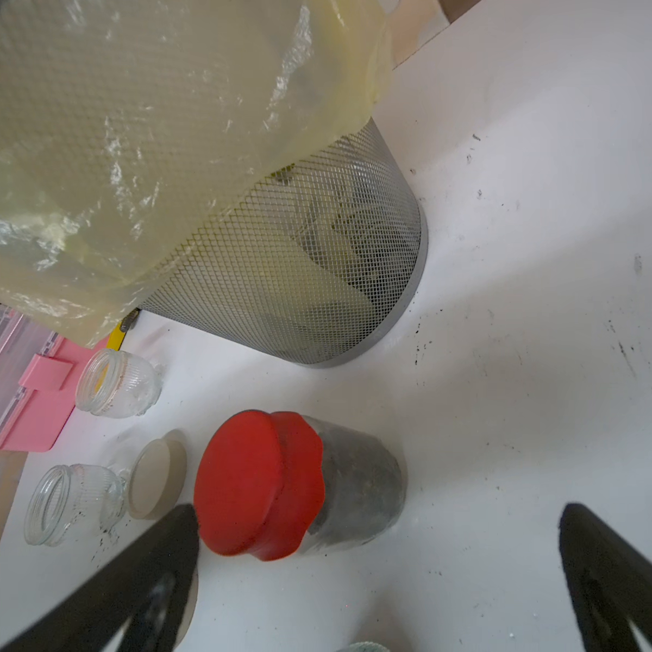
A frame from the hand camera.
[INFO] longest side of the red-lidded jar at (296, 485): 135 mm
